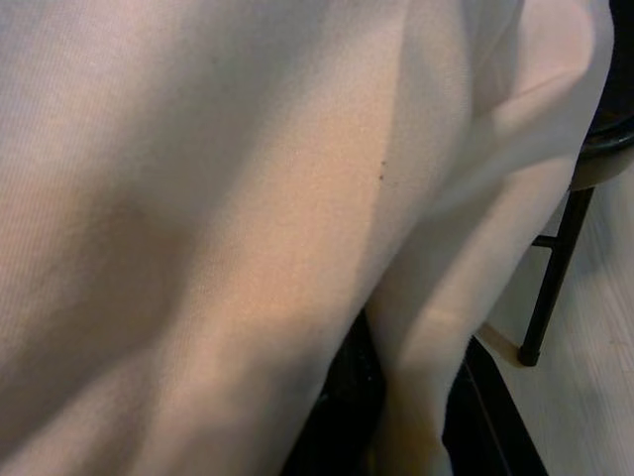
Would you say the spot at pixel (x=375, y=172) lies more than 10 centimetres from where the camera is? Write 1 for yes and 0 for no.
Answer:
0
Along the viewing direction, how far away is the spot at pixel (x=221, y=276)? Tell me briefly.
Answer:
Around 6.6 centimetres.
From the camera, how far is the spot at pixel (x=244, y=215)? Answer in a sentence.
Answer:
The depth is 6.7 centimetres.
Does the spot at pixel (x=561, y=79) sit beyond the 12 centimetres mark from the camera? Write 1 for yes and 0 for no.
Answer:
0
What is the Euclidean distance between the spot at pixel (x=214, y=321) and the spot at pixel (x=221, y=276)? Answer in a sentence.
Answer:
I'd say 0.9 centimetres.
Along the viewing direction, how far away is the spot at pixel (x=156, y=389)? Answer in a sentence.
Answer:
That's 7.0 centimetres.
